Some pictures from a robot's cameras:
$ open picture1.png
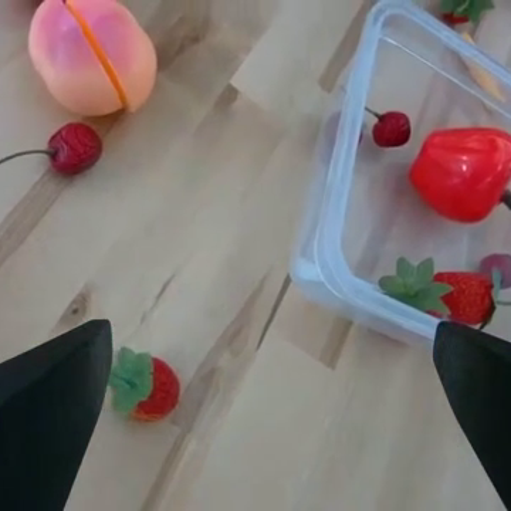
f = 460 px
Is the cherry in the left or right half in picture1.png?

right

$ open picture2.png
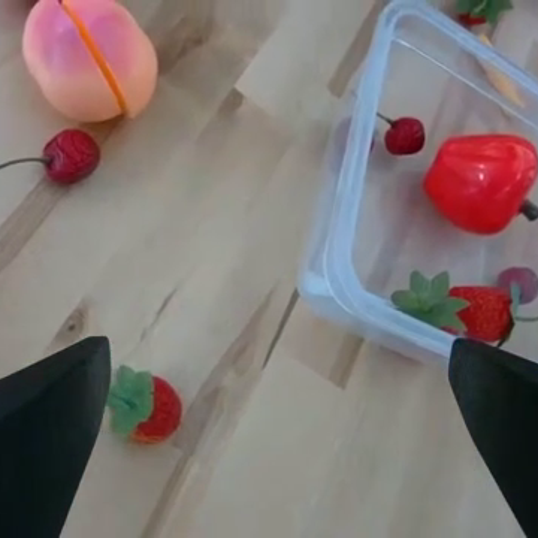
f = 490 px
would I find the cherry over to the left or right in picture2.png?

right

